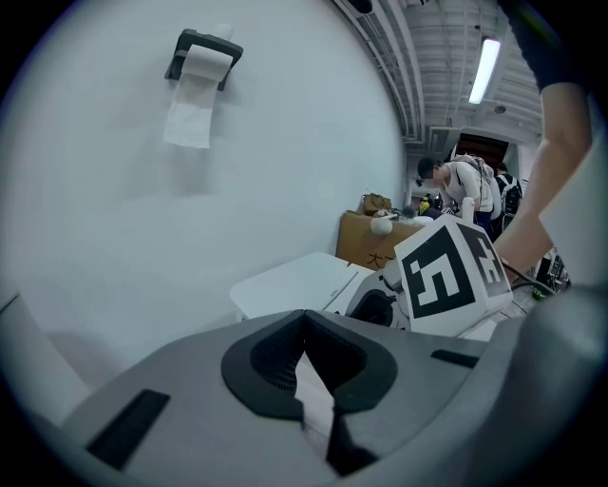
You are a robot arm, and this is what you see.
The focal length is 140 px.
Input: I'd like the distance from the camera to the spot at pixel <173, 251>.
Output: 29.1 cm
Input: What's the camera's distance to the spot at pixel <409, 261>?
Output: 9.7 cm
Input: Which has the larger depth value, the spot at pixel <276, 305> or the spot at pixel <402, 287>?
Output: the spot at pixel <276, 305>
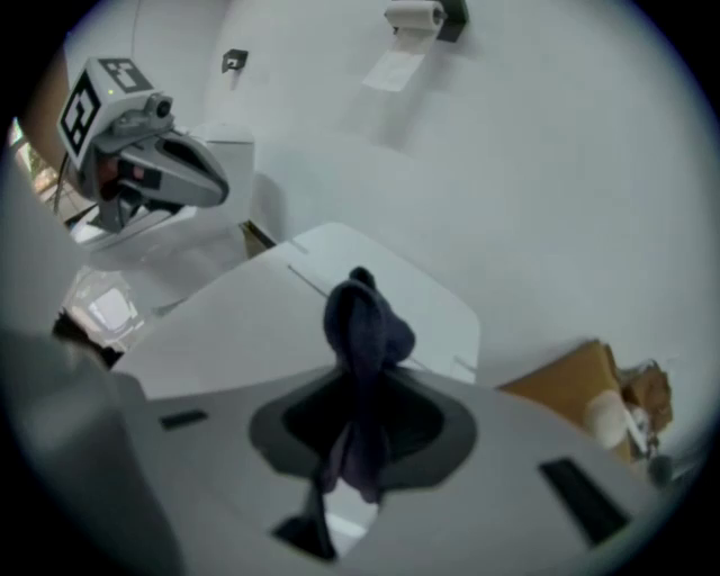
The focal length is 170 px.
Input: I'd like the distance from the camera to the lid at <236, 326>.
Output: 17.3 cm
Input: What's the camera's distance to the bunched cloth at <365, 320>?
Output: 10.8 cm
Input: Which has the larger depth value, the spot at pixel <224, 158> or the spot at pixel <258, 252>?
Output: the spot at pixel <258, 252>
